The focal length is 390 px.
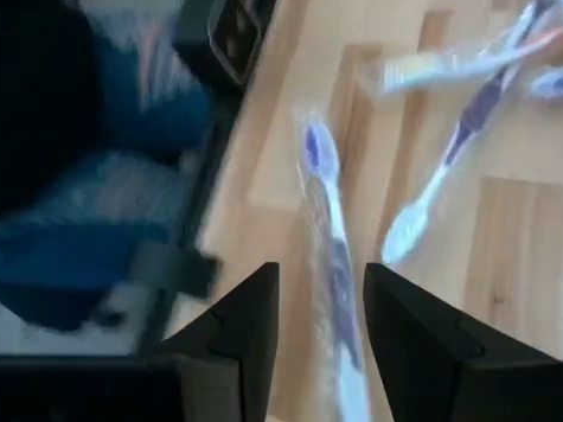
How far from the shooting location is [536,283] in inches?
6.57

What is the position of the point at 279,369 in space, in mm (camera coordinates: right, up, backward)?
(-1, -77, -187)

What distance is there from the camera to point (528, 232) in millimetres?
174

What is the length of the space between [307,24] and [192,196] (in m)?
0.13

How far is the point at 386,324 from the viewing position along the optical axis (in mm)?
86

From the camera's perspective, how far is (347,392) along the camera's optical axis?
0.17m

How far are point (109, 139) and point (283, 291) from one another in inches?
18.66

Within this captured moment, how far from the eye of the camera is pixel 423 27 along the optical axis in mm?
223

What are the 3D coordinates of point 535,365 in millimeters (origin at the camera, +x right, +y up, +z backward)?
(29, -17, -43)

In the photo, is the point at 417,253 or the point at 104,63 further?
the point at 104,63

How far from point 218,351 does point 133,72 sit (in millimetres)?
562

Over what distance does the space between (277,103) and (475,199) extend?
0.12 metres

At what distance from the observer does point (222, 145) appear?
0.24m

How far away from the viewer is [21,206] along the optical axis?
1.614 feet

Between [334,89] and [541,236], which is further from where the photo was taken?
[334,89]

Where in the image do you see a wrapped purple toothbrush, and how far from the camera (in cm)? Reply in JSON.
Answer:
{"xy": [330, 273], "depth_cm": 19.1}

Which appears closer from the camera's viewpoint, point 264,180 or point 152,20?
point 264,180

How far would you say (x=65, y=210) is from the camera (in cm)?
51.3
